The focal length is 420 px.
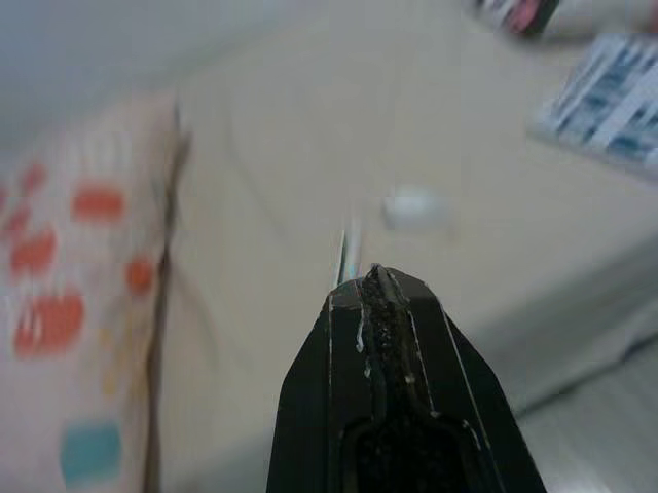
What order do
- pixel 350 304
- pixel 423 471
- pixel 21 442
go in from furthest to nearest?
pixel 21 442 → pixel 350 304 → pixel 423 471

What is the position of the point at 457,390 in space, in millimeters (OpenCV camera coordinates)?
(17, 22, 63)

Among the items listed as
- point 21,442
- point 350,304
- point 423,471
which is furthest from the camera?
point 21,442

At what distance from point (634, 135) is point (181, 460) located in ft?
1.281

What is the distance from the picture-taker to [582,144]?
1.023 feet

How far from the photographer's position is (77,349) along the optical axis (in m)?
0.277

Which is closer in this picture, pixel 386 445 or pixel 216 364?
pixel 386 445

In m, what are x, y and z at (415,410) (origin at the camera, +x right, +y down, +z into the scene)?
(0.011, 0.024, 0.061)

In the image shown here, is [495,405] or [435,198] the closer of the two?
[495,405]

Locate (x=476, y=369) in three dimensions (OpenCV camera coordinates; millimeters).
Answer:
(22, 20, 68)

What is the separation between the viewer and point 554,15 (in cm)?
37.4

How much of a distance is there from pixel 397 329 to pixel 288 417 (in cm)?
2.3

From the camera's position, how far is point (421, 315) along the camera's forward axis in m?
0.076

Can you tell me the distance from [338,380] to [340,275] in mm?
249

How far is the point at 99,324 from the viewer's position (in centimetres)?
29.8

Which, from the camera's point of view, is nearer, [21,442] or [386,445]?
[386,445]

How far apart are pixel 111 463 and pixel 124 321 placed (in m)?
0.101

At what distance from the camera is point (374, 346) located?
0.070 m

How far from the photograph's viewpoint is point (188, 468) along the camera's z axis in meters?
0.282

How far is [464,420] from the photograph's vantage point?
0.060m

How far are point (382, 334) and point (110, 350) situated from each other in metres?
0.291

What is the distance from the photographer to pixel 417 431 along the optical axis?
60 millimetres
